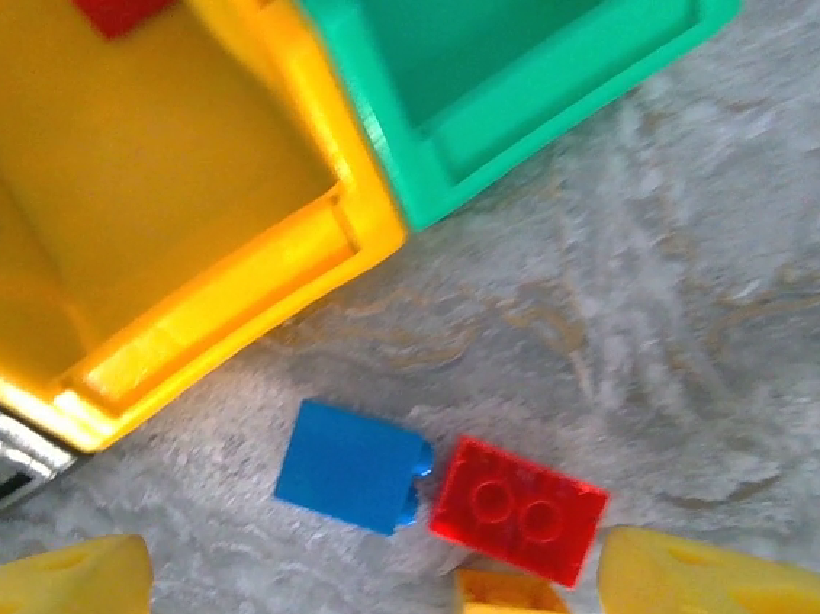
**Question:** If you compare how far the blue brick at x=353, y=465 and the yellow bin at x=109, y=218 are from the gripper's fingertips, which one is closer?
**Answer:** The blue brick.

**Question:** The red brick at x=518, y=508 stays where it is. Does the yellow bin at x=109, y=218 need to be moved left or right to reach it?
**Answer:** Right.

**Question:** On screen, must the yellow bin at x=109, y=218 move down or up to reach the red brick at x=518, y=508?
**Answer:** Down.

